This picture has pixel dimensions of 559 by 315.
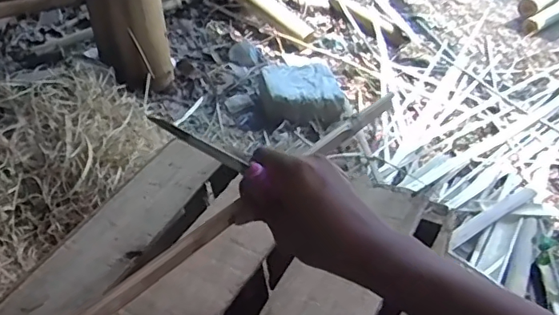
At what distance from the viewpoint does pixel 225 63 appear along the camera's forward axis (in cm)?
162.9

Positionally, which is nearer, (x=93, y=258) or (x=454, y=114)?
(x=93, y=258)

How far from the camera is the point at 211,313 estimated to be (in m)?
0.482

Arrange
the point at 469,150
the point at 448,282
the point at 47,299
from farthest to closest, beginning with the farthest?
the point at 469,150 > the point at 47,299 > the point at 448,282

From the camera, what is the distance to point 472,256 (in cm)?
104.6

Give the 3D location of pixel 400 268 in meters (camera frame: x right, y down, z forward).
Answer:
(0.086, 0.081, 0.397)

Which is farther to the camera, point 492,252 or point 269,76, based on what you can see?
point 269,76

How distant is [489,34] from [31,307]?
1.740 metres

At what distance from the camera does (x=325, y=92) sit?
55.31 inches

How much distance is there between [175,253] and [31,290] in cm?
21.1

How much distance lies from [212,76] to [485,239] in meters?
0.870

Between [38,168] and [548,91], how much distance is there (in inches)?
52.69

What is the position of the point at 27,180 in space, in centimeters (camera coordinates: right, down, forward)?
(-52.2, 4.8, 103.8)

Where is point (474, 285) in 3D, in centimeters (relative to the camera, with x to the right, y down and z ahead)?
(13.4, 9.1, 38.8)

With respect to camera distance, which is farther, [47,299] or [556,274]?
[556,274]

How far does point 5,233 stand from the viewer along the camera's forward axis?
3.103ft

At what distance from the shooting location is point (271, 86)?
143.0 centimetres

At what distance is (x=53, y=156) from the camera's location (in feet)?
3.519

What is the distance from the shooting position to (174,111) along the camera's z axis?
4.653ft

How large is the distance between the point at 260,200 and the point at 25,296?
271mm

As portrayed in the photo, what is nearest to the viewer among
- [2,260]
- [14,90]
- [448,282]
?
[448,282]

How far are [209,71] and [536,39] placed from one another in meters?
1.072

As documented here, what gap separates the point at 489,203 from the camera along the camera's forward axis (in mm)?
1130
